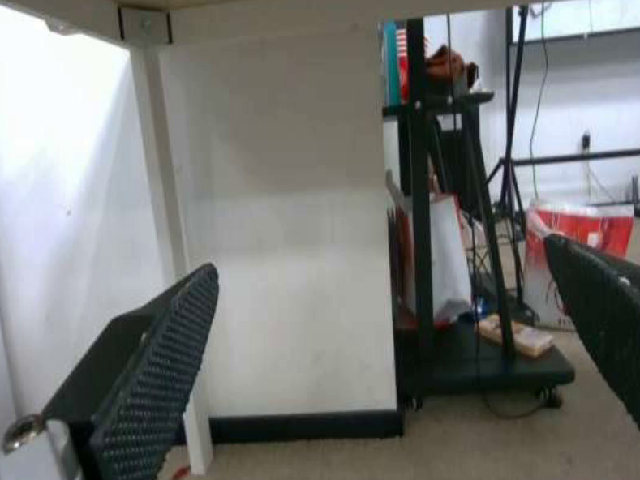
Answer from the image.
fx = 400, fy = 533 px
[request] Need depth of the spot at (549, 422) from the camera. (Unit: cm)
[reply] 89.3 cm.
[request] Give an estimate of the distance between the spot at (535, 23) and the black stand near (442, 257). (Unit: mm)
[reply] Just about 1929 mm.
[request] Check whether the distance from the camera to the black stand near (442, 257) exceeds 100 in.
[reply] no
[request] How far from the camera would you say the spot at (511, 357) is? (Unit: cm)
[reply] The spot at (511, 357) sits about 99.0 cm away.
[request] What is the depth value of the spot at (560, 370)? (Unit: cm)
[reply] 91.2 cm from the camera.
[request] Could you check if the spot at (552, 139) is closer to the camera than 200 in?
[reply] yes
